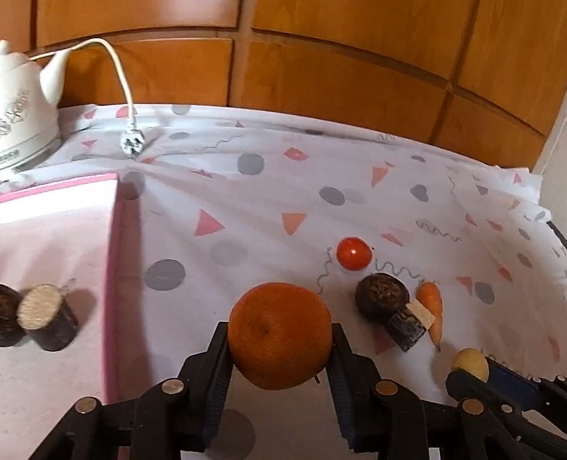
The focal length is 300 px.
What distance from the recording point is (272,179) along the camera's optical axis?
33.4 centimetres

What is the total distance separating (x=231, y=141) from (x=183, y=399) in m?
0.37

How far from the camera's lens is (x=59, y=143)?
344 millimetres

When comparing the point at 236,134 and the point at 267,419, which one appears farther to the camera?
the point at 236,134

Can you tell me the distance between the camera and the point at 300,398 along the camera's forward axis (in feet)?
0.49

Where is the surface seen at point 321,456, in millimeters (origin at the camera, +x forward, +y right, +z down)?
(122, 21, 119)

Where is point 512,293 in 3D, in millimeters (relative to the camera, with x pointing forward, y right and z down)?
(262, 266, 67)

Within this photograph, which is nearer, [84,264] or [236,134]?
[84,264]

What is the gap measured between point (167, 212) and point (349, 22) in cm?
39.4

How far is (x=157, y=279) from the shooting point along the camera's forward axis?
19.4cm

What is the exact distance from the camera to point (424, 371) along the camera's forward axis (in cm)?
17.5

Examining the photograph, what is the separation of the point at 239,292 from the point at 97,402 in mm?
143

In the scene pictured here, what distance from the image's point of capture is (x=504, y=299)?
9.88 inches

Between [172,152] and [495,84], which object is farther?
[495,84]

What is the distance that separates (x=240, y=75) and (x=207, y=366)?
453 millimetres

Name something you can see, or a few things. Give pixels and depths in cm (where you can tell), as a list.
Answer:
- yellow potato (471,362): 14.4 cm
- carrot (431,310)
- dark chunk (409,325): 17.9 cm
- patterned tablecloth (375,204): 34.3 cm
- tomato (352,252): 24.0 cm
- big orange (280,335): 9.1 cm

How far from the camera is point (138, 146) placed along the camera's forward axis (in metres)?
0.34

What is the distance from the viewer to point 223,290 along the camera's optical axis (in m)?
0.20
